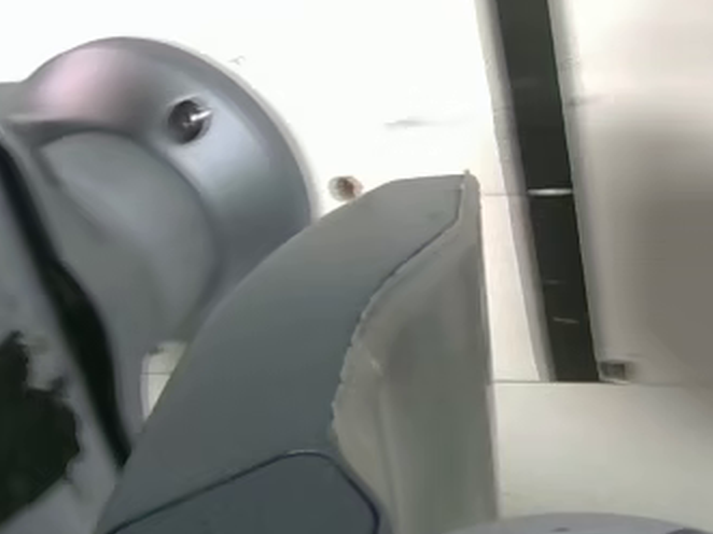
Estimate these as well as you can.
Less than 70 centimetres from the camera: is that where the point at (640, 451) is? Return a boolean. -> true
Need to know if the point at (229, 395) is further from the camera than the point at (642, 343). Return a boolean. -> false
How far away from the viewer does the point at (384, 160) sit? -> 25.2 centimetres
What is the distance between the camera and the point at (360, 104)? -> 24.6 centimetres
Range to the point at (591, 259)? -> 24.4 centimetres
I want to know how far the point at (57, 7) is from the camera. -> 26.6 centimetres
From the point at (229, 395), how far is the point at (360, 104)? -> 17.4 centimetres
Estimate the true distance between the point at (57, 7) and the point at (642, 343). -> 20.6 centimetres
